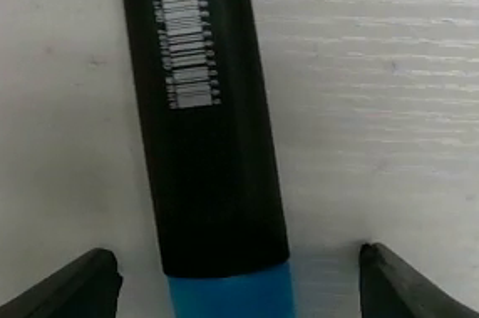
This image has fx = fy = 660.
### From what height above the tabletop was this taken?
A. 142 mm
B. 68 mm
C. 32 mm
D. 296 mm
A

